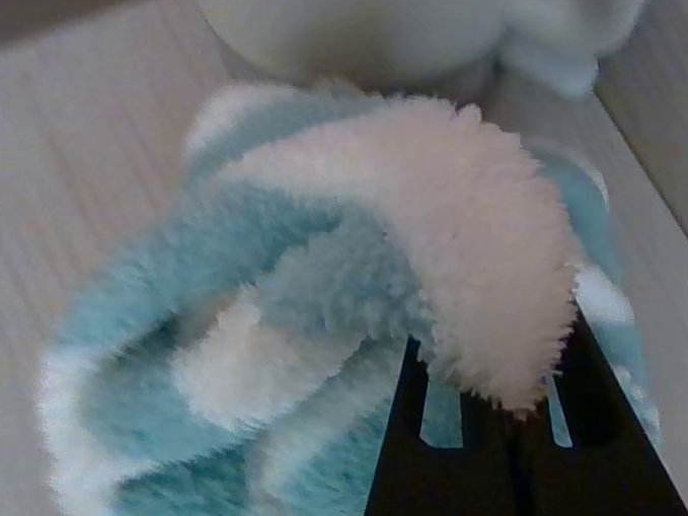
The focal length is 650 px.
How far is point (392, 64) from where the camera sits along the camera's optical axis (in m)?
0.24

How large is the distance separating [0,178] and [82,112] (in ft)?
0.15

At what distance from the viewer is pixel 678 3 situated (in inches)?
7.85

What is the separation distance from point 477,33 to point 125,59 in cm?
18.5

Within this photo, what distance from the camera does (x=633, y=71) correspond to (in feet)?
0.80

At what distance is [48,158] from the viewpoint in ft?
1.06

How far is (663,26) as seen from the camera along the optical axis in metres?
0.21

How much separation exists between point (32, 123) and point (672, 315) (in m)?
0.30

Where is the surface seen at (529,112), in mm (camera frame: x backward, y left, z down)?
(-283, -82, -65)

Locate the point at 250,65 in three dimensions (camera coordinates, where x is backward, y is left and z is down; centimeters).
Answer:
(-26.3, 3.5, -7.4)

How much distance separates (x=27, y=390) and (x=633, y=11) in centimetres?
27.1

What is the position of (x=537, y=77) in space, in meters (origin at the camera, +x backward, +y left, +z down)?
(-0.249, -0.076, -0.071)

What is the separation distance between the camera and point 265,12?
22.6cm

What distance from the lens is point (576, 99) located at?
281 mm

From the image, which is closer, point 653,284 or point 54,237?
point 653,284

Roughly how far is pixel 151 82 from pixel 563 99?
0.20 meters

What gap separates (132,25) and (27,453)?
8.09 inches

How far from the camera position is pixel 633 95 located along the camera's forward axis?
0.818 feet

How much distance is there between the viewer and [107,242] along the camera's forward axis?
303 mm
